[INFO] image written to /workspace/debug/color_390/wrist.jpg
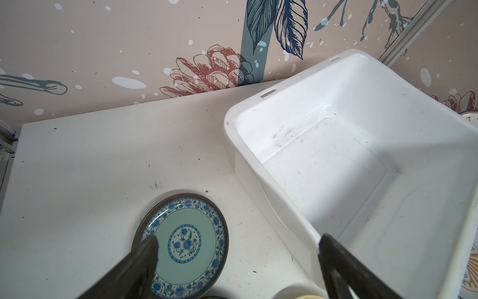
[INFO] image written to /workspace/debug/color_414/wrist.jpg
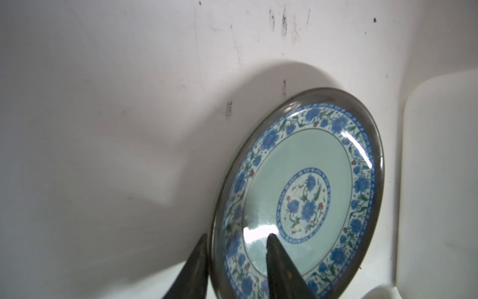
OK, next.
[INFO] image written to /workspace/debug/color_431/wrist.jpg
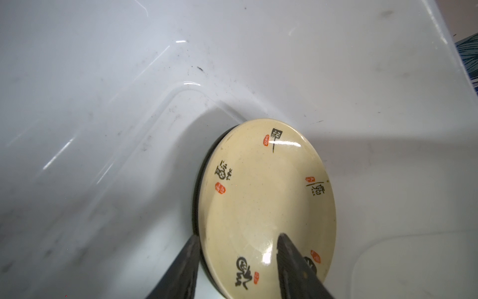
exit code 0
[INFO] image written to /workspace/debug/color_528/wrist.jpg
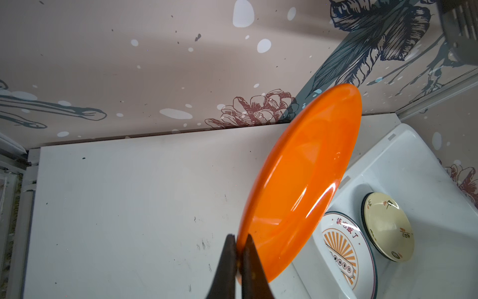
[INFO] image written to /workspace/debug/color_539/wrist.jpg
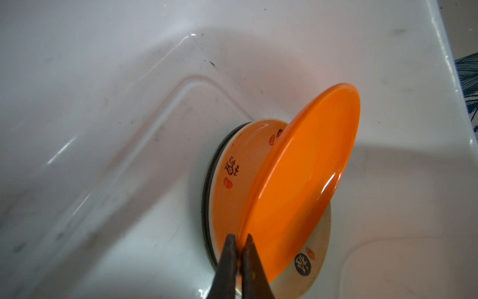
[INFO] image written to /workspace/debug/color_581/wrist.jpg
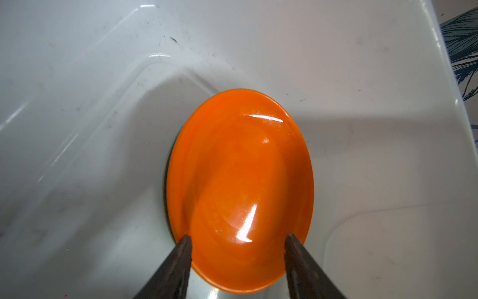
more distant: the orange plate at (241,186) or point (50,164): The orange plate at (241,186).
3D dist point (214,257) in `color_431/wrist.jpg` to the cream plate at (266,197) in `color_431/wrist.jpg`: 2.8 inches.
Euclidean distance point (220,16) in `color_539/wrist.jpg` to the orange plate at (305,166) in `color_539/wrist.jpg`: 5.6 inches.
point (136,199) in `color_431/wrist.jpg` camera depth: 4.7 inches.
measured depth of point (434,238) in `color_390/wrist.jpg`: 8.9 inches.
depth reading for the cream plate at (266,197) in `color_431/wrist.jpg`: 6.5 inches.
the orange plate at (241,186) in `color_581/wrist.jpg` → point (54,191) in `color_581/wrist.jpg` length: 4.7 inches.
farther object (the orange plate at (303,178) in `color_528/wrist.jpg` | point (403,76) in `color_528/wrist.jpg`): Point (403,76) in `color_528/wrist.jpg`.
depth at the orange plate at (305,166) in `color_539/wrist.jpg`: 5.7 inches.
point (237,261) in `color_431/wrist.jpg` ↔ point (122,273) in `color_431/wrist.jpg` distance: 3.1 inches.
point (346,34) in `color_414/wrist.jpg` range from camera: 4.9 inches.
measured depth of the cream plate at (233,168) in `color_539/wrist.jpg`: 5.8 inches.
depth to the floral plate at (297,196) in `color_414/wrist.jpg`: 4.7 inches.
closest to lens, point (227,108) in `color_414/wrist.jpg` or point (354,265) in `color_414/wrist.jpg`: Point (227,108) in `color_414/wrist.jpg`.
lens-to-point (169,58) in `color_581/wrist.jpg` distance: 5.9 inches.
